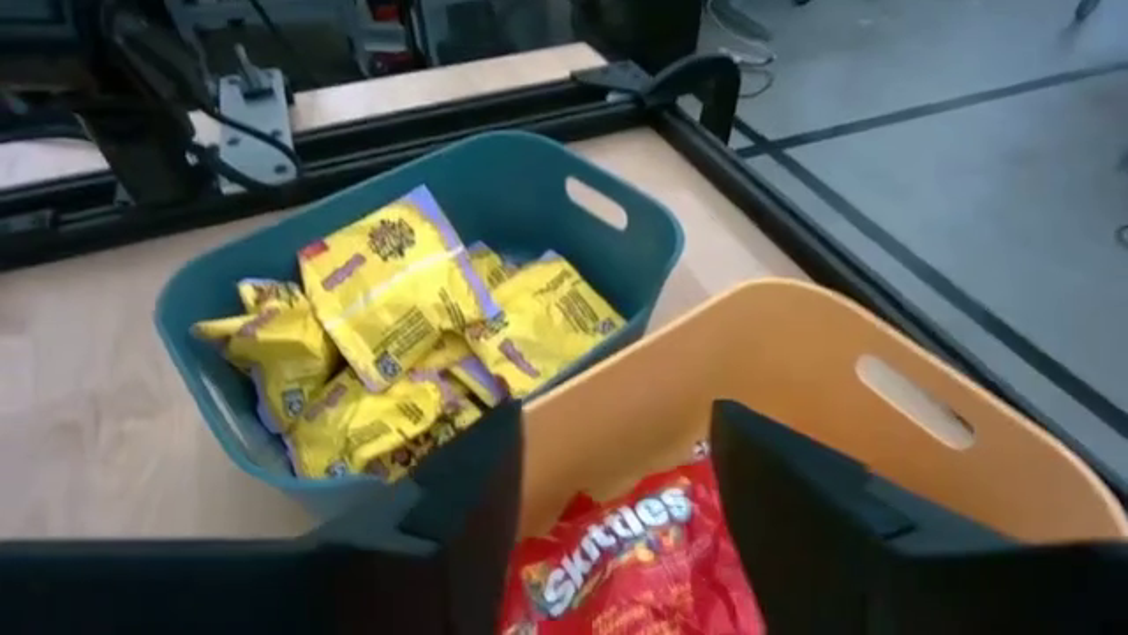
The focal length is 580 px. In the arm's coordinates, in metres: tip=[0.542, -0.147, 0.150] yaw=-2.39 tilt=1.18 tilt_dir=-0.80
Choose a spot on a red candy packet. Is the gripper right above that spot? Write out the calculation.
Red candy packet: at (628, 556)
Spot straight below the gripper: (616, 607)
Gap right in the image ≈ 0.005 m
Gap up in the image ≈ 0.016 m
Image right, in the arm's axes = (cos(yaw), sin(yaw)) = (cos(-2.39), sin(-2.39)) = (-0.731, -0.683)
Image up, in the arm's axes = (-sin(yaw), cos(yaw)) = (0.683, -0.731)
Move = gap right × image right + gap up × image up = 0.005 × (-0.731, -0.683) + 0.016 × (0.683, -0.731) = (0.007, -0.015) m
Target = tip + move = (0.542, -0.147) + (0.007, -0.015) = (0.549, -0.162) m
Length of the move = √(0.007² + (-0.015)²) = 0.017 m
Lined up (within 0.02 m)? 0.017 < 0.02, so yes
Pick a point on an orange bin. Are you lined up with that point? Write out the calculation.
Orange bin: at (987, 468)
Spot straight below the gripper: (616, 607)
Gap right in the image ≈ 0.132 m
Gap up in the image ≈ 0.044 m
Image right, in the arm's axes = (cos(yaw), sin(yaw)) = (cos(-2.39), sin(-2.39)) = (-0.731, -0.683)
Image up, in the arm's axes = (-sin(yaw), cos(yaw)) = (0.683, -0.731)
Move = gap right × image right + gap up × image up = 0.132 × (-0.731, -0.683) + 0.044 × (0.683, -0.731) = (-0.066, -0.122) m
Target = tip + move = (0.542, -0.147) + (-0.066, -0.122) = (0.476, -0.269) m
Length of the move = √((-0.066)² + (-0.122)²) = 0.139 m
Lined up (within 0.02 m)? 0.139 ≥ 0.02, so no
